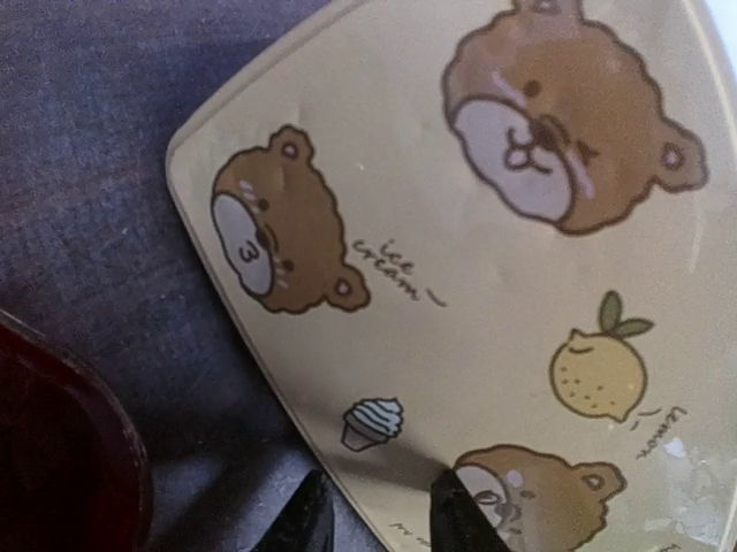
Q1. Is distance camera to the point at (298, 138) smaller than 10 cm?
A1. Yes.

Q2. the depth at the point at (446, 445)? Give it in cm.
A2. 9 cm.

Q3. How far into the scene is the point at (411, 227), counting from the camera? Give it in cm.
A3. 7 cm.

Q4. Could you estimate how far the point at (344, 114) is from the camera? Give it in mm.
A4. 66 mm.

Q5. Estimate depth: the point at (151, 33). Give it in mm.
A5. 89 mm.

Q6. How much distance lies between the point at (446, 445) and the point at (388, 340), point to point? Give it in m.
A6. 0.03 m.

